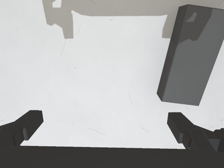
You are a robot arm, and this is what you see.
the block at column 191, row 54 or the spot at pixel column 221, row 98 nearer camera: The block at column 191, row 54
distance between the block at column 191, row 54 and the spot at pixel column 221, row 98: 9.1cm
camera range to the spot at pixel column 98, row 39: 18.0cm
further back: the spot at pixel column 171, row 1 or the spot at pixel column 5, row 103: The spot at pixel column 5, row 103
